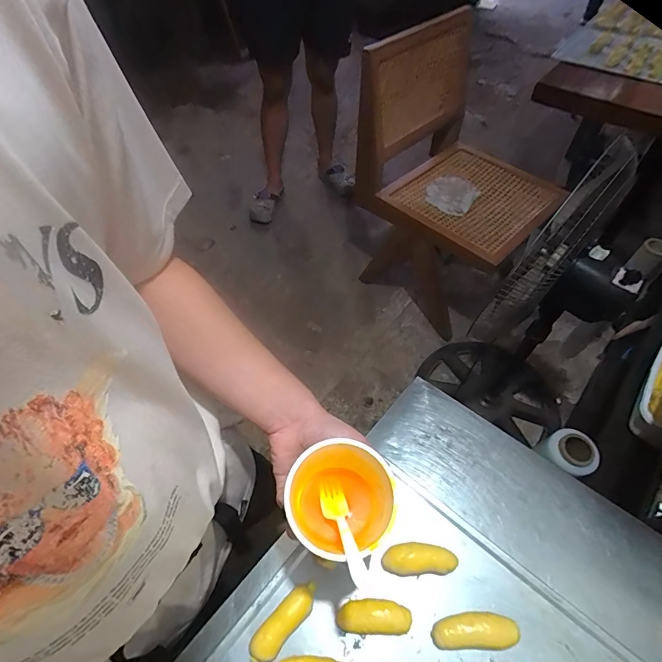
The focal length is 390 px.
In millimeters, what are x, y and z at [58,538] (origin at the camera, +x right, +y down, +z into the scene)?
(-154, 117, 216)

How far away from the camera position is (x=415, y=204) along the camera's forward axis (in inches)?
51.92

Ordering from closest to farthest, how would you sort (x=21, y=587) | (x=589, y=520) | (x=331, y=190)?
(x=21, y=587) < (x=589, y=520) < (x=331, y=190)

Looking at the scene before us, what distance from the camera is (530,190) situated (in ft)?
4.407

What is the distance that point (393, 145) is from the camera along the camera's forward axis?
4.158 ft

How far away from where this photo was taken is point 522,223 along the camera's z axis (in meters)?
1.325

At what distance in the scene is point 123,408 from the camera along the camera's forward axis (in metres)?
0.261

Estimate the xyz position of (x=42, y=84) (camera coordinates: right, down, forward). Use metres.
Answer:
(-0.138, -0.118, 0.187)

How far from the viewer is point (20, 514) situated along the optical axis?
197mm

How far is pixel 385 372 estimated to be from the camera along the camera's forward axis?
147.6 centimetres

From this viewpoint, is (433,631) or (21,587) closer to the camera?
(21,587)

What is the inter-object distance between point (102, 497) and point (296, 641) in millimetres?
293

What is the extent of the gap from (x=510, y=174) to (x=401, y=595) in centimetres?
137.1

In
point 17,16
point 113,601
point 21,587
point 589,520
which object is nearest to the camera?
point 17,16

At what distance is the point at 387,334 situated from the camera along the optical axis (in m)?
1.575

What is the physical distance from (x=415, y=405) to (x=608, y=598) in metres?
0.283

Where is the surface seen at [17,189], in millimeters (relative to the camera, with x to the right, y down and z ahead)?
(-135, -61, 168)

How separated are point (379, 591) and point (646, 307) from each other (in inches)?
55.69

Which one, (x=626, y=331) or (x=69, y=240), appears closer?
(x=69, y=240)

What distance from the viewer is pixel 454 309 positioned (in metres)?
1.580

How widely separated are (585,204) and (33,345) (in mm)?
1188

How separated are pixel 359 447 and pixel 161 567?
0.184 metres

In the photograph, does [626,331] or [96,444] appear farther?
[626,331]
